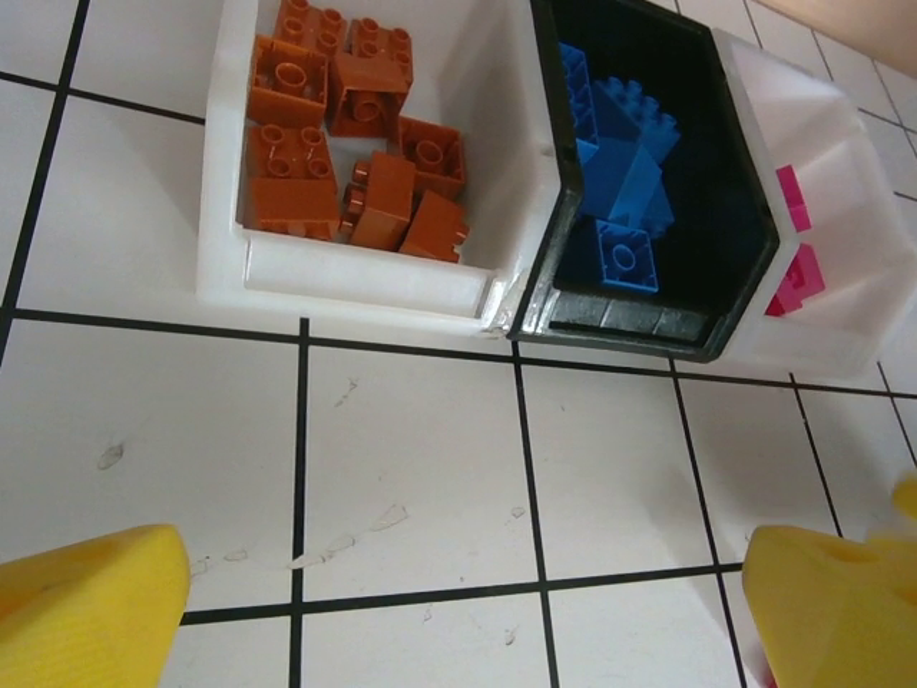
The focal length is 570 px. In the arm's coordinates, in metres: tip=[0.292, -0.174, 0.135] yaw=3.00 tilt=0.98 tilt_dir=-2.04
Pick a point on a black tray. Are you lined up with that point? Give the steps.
Black tray: at (632, 318)
Going straight down, the gripper lands at: (305, 585)
Gap right in the image ≈ 0.125 m
Gap up in the image ≈ 0.114 m
Image right, in the arm's axes = (cos(yaw), sin(yaw)) = (cos(3.00), sin(3.00)) = (-0.990, 0.141)
Image up, in the arm's axes = (-sin(yaw), cos(yaw)) = (-0.141, -0.990)
Move = gap right × image right + gap up × image up = 0.125 × (-0.990, 0.141) + 0.114 × (-0.141, -0.990) = (-0.140, -0.095) m
Target = tip + move = (0.292, -0.174) + (-0.140, -0.095) = (0.152, -0.269) m
Distance to move = √((-0.140)² + (-0.095)²) = 0.169 m
Lined up (within 0.02 m)? 0.169 ≥ 0.02, so no
